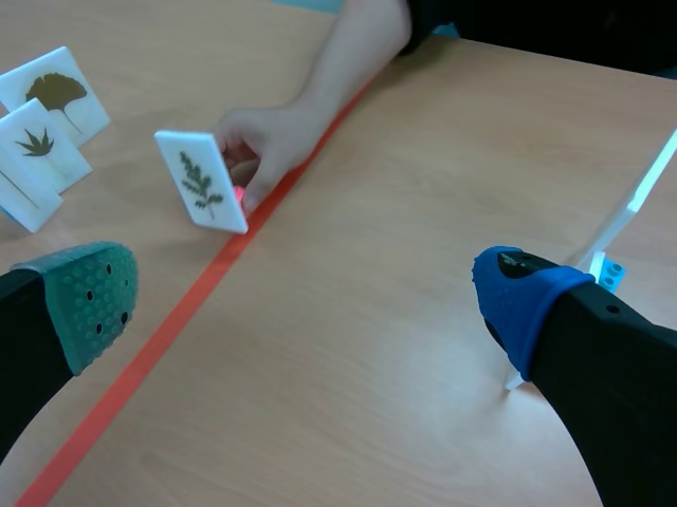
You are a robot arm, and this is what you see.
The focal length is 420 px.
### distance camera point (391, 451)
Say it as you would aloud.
Two hundred ninety-five millimetres.

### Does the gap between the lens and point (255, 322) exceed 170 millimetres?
Yes.

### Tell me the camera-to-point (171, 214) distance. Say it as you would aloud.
Four hundred twenty-nine millimetres.

